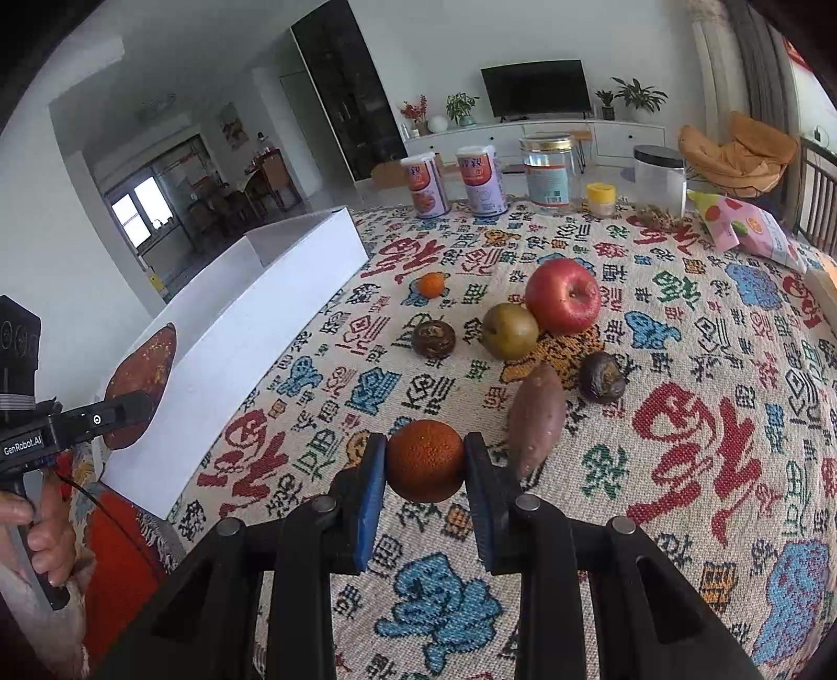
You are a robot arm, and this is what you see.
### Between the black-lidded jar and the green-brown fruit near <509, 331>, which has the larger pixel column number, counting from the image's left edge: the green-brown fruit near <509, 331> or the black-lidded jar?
the black-lidded jar

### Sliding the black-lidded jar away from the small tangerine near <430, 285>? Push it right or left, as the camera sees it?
right

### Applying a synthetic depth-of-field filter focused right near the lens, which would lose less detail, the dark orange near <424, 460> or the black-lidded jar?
the dark orange

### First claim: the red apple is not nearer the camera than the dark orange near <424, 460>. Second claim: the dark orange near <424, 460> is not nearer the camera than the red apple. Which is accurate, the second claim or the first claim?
the first claim

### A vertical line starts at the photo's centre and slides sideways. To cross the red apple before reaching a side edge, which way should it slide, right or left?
right

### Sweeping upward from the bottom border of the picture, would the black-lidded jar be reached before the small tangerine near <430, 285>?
no

